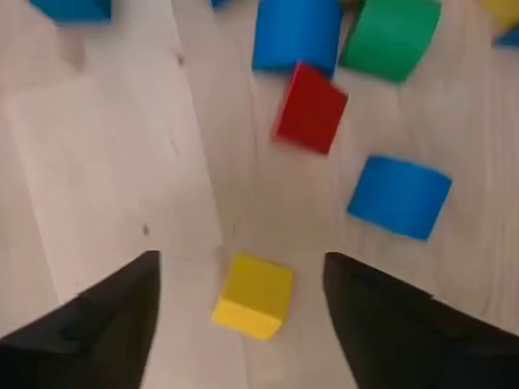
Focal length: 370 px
**Question:** Checking: how far is the small yellow cube near (x=252, y=296) from my camera right now? A rough figure will do.
**Answer:** roughly 7 in

